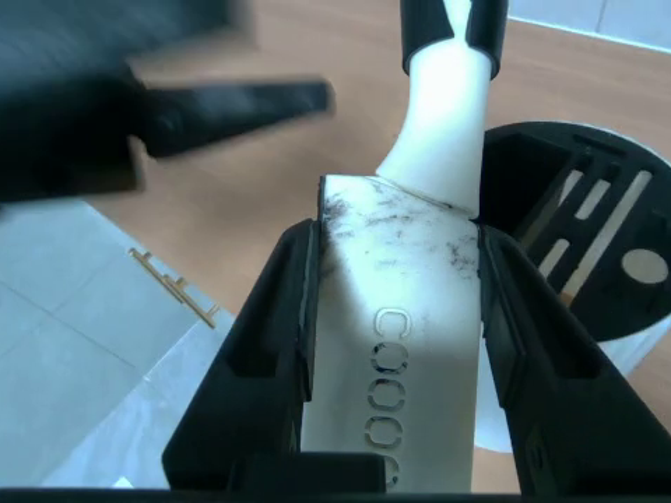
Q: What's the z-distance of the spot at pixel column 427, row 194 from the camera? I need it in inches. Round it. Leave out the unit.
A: 7
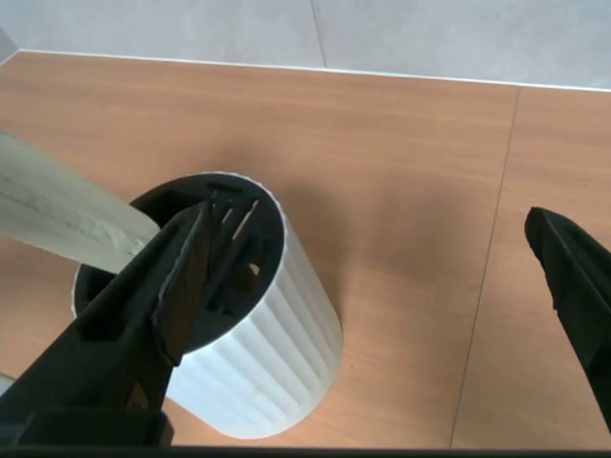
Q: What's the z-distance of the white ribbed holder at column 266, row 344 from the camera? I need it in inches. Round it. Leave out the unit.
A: 12
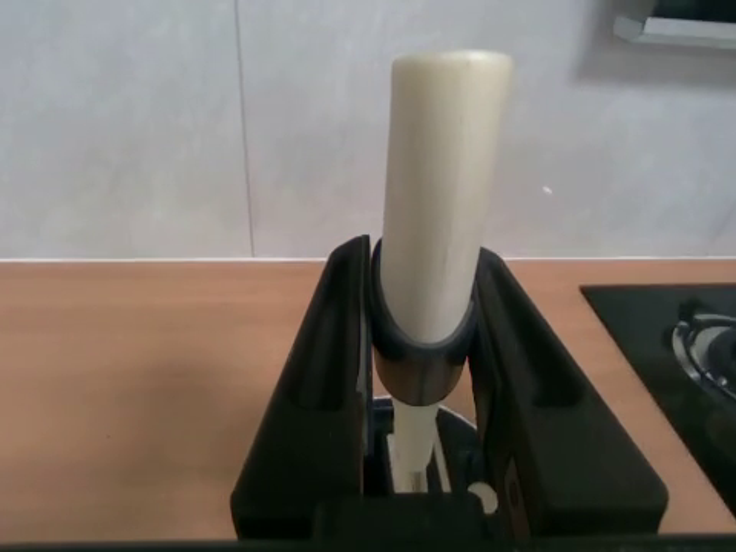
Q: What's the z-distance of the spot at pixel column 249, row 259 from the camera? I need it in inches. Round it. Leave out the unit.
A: 24
